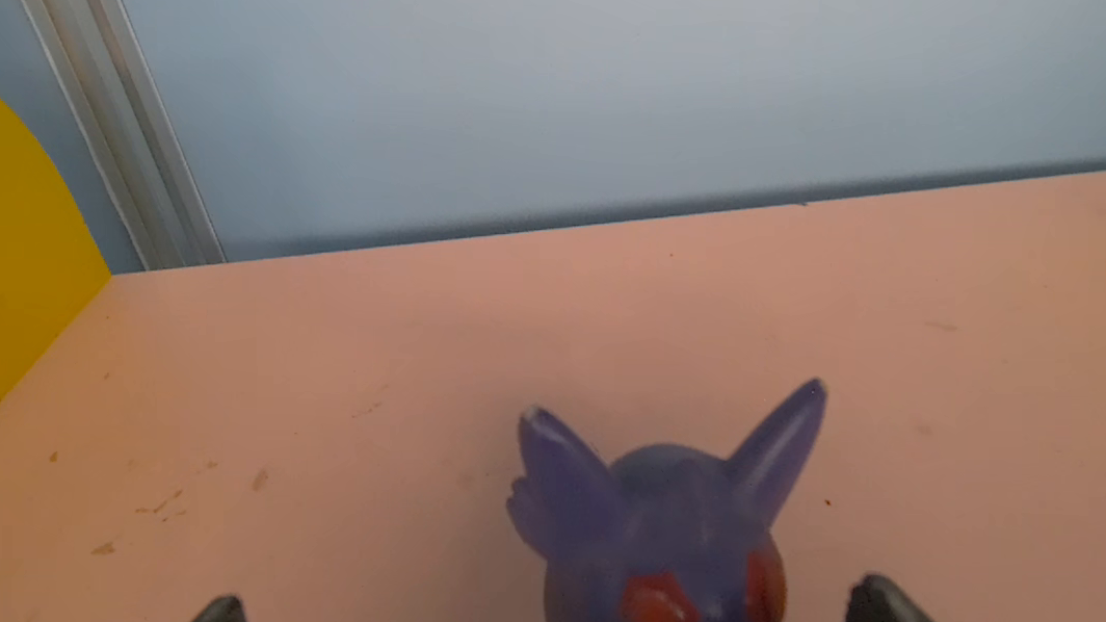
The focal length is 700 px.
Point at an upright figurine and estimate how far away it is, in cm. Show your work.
Location: (662, 564)
Endpoints: (530, 547), (786, 583)
Size in pixels = √((786 − 530)² + (583 − 547)²) = 259 px
True size ≈ 3.7 cm
Distance from the camera = focal length × true size / size in pixels = 700 × 3.7 / 259 = 10.0 cm
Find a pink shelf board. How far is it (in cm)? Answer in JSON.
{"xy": [1069, 347], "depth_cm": 19.4}
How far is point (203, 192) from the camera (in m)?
0.445
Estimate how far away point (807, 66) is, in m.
0.346
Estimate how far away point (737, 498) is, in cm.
10.3
